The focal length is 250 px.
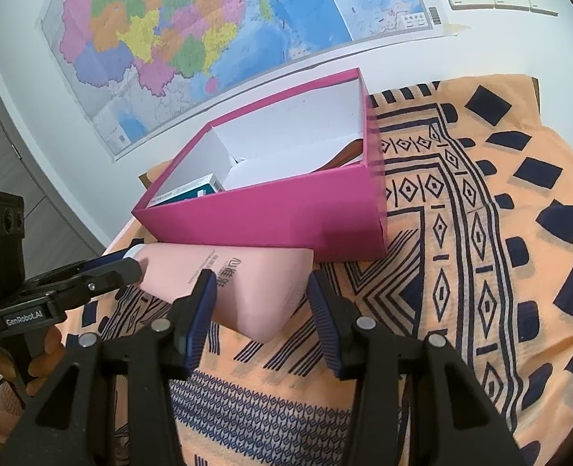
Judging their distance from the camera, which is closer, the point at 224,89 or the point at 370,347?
the point at 370,347

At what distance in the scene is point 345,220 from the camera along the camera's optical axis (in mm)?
192

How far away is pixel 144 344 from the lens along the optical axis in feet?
0.206

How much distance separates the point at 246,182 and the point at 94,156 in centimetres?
72.2

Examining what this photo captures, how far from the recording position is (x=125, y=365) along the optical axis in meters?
0.060

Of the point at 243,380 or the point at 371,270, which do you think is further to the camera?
the point at 371,270

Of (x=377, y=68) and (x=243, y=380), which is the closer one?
(x=243, y=380)

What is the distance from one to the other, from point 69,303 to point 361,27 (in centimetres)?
45.3

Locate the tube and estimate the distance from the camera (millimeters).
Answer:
(238, 283), 127 millimeters

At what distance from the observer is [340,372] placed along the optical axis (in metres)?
0.069

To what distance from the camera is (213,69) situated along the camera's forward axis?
0.380 metres

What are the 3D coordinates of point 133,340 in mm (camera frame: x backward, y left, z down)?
(-64, 47, 35)

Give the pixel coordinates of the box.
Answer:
(270,218)

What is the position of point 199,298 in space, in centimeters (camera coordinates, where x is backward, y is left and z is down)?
(-9.1, 3.3, 2.6)

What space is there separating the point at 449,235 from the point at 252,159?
14.70 inches

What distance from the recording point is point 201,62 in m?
0.372

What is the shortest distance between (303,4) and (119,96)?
1.669 ft

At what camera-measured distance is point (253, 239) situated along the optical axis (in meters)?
0.246

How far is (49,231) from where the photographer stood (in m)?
0.915
